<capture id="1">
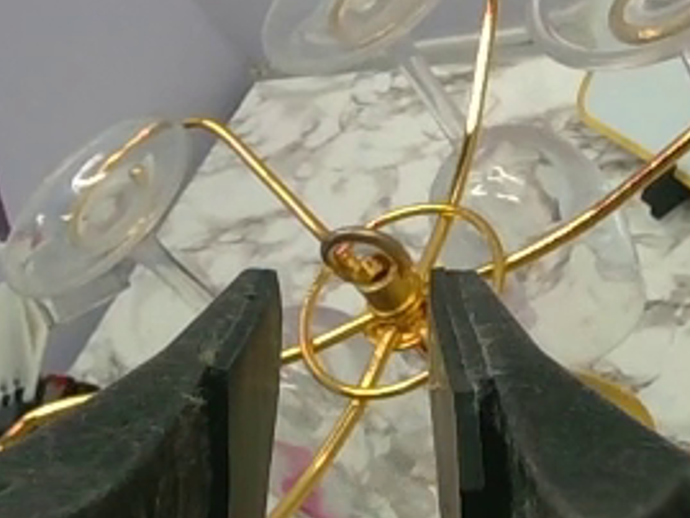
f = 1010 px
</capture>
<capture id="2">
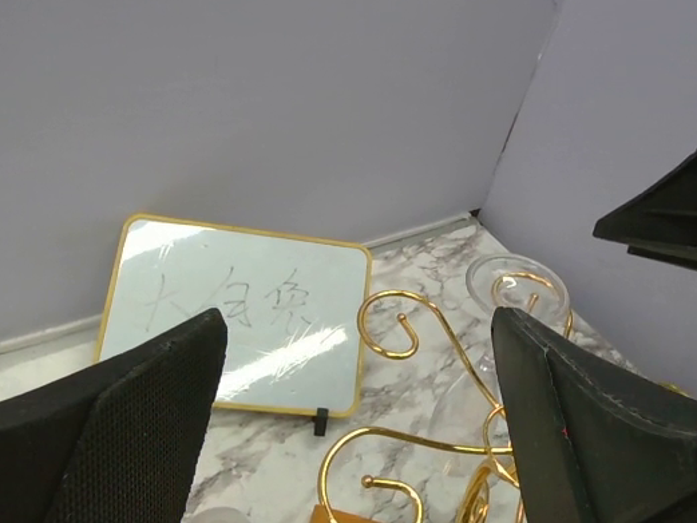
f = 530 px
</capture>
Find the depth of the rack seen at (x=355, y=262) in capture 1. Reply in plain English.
From where the picture was taken, the rack seen at (x=355, y=262) in capture 1 is about 245 mm away.

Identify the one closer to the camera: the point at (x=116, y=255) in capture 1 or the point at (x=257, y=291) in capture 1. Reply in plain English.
Of the point at (x=116, y=255) in capture 1 and the point at (x=257, y=291) in capture 1, the one in front from the camera's view is the point at (x=257, y=291) in capture 1.

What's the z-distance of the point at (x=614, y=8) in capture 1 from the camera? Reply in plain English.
The depth of the point at (x=614, y=8) in capture 1 is 246 mm.

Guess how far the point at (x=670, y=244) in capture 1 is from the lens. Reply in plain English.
The camera depth at the point at (x=670, y=244) in capture 1 is 624 mm.

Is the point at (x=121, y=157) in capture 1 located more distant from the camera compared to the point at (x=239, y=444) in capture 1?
Yep

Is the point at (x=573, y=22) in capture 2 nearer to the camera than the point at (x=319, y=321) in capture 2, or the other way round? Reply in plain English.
Between the point at (x=319, y=321) in capture 2 and the point at (x=573, y=22) in capture 2, the lens is nearest to the point at (x=319, y=321) in capture 2.

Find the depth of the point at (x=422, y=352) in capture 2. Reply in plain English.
Measured from the camera, the point at (x=422, y=352) in capture 2 is 736 mm away.

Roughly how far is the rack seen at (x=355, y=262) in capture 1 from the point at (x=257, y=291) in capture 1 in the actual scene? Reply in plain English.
The direct distance between the rack seen at (x=355, y=262) in capture 1 and the point at (x=257, y=291) in capture 1 works out to 112 mm.

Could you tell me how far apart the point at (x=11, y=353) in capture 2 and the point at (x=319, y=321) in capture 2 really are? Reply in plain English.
From the point at (x=11, y=353) in capture 2 to the point at (x=319, y=321) in capture 2 it is 363 mm.

